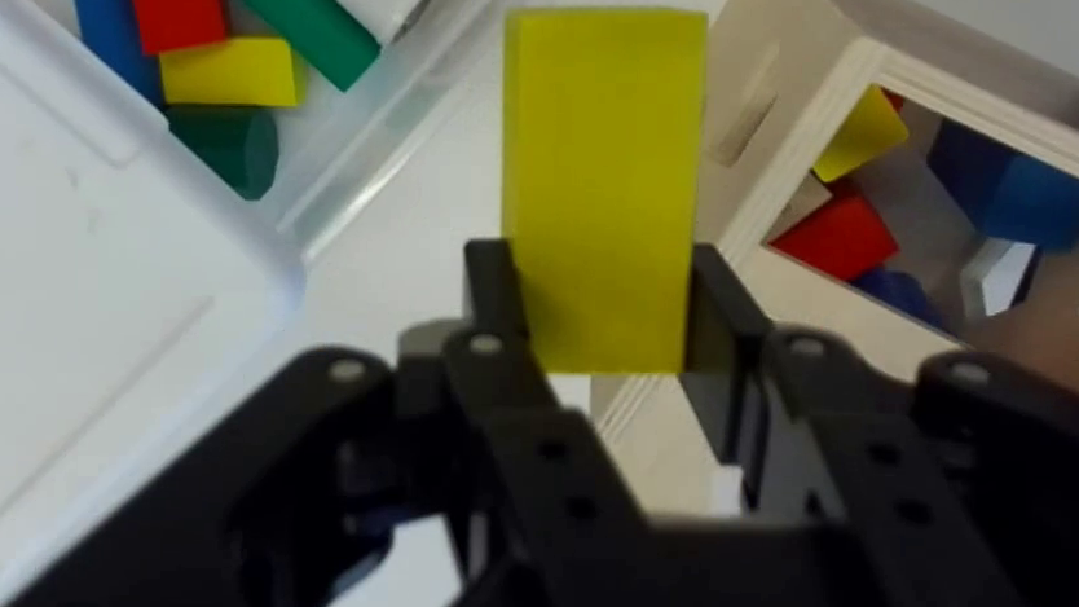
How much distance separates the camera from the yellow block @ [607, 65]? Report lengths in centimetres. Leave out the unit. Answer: 14.9
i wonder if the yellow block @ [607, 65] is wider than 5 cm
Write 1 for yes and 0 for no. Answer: 0
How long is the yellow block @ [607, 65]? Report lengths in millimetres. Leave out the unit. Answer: 59
